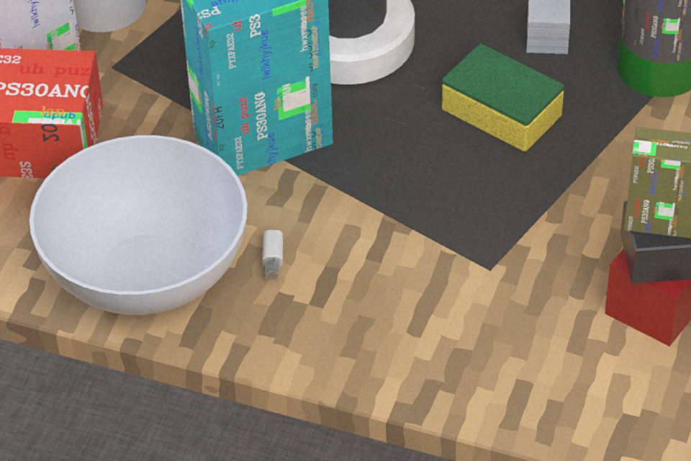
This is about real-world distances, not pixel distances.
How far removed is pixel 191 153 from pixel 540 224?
0.291 m

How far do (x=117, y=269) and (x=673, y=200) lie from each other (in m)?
0.453

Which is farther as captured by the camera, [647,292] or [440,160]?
[440,160]

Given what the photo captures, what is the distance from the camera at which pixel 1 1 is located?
5.982ft

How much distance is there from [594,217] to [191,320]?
1.127 feet

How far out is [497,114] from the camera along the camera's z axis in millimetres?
1816

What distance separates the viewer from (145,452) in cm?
279.1

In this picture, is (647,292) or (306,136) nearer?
(647,292)

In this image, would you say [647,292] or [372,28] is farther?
[372,28]

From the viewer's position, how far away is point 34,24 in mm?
1857

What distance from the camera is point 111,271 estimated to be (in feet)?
5.703

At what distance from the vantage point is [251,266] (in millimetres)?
1745

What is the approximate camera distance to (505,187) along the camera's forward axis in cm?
179.7

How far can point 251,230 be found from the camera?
177.2 cm

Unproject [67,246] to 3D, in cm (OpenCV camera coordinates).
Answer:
(-22.4, 1.3, 173.5)

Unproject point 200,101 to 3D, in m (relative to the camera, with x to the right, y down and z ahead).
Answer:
(-0.120, -0.107, 1.783)

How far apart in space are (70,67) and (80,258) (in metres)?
0.176

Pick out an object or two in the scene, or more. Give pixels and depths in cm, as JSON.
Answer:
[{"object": "sponge", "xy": [502, 96], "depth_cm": 181.8}, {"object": "bowl", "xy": [139, 223], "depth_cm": 177.0}]
